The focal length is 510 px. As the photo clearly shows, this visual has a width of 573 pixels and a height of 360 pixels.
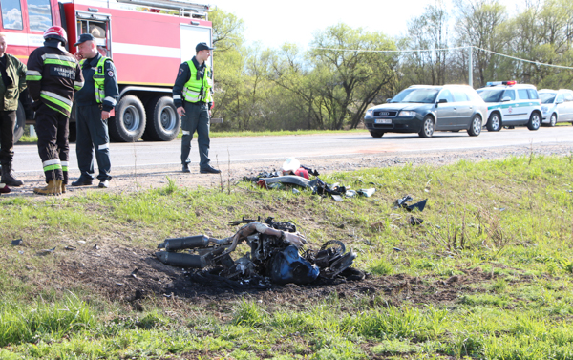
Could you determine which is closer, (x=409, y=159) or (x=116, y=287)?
(x=116, y=287)

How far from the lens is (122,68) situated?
1379cm

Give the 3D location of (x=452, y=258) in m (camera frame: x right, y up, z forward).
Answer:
(1.71, -0.81, 5.25)

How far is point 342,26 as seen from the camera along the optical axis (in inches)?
1988

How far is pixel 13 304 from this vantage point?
3.40 meters

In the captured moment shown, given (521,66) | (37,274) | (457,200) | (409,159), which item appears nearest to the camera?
(37,274)

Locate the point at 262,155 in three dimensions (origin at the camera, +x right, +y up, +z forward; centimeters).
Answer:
(-51, 52, 1062)

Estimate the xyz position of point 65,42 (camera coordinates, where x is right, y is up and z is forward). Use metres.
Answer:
(-2.70, 1.68, 6.24)

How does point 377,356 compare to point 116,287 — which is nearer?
point 377,356

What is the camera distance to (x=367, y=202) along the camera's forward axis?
6.83m

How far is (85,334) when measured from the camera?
3.04 meters

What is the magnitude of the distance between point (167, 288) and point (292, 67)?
51.0m

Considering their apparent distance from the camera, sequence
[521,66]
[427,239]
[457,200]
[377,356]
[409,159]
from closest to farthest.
[377,356] → [427,239] → [457,200] → [409,159] → [521,66]

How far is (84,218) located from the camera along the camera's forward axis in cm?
489

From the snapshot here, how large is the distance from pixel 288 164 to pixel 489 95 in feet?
60.1

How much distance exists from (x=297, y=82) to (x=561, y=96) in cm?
2855

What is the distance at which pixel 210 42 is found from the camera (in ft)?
52.6

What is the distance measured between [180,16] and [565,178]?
11.3 metres

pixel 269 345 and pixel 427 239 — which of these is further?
pixel 427 239

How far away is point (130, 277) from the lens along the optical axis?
4.05 m

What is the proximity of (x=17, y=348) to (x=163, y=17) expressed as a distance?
13.3 metres

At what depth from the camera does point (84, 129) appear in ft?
22.2

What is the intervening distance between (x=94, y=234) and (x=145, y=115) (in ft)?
33.9
